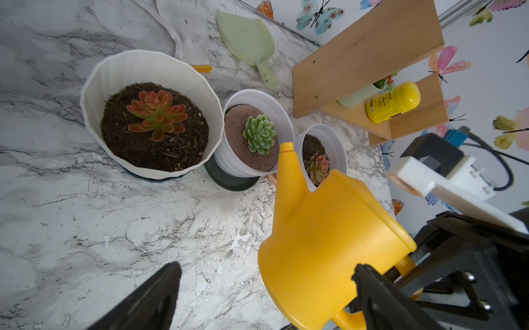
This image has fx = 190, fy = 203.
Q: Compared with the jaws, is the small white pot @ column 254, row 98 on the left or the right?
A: Left
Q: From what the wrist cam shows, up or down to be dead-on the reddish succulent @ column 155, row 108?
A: Up
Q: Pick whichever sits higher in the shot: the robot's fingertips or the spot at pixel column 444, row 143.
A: The spot at pixel column 444, row 143
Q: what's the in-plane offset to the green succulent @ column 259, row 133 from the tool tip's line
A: Left 0.011 meters / up 0.002 meters
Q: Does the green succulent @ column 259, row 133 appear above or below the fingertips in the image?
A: Above
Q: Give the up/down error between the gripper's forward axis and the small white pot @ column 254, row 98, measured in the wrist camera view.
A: Up 0.045 meters
